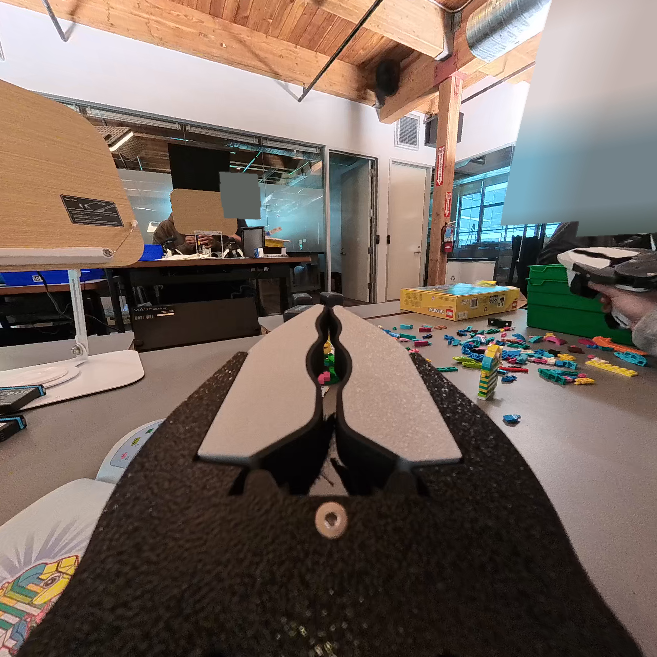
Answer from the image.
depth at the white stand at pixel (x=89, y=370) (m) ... 0.396
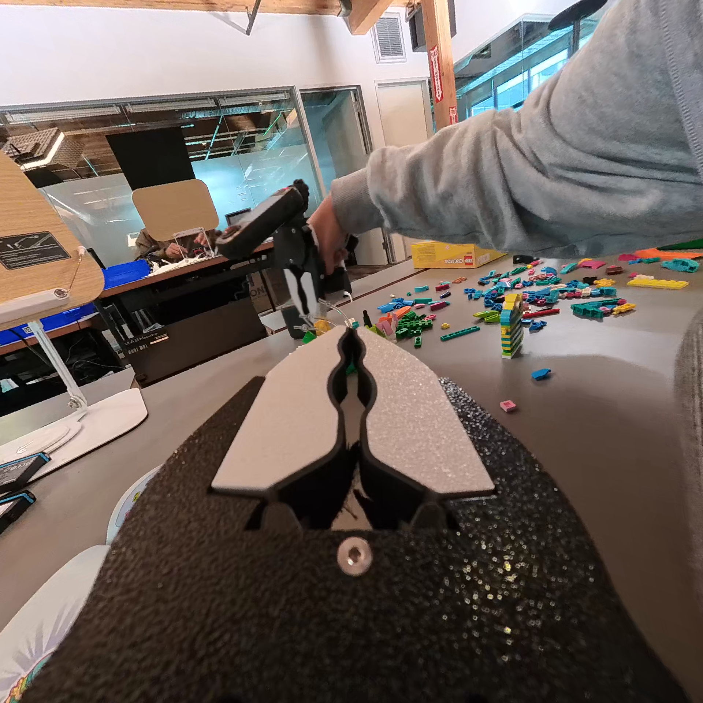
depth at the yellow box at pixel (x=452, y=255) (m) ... 0.652
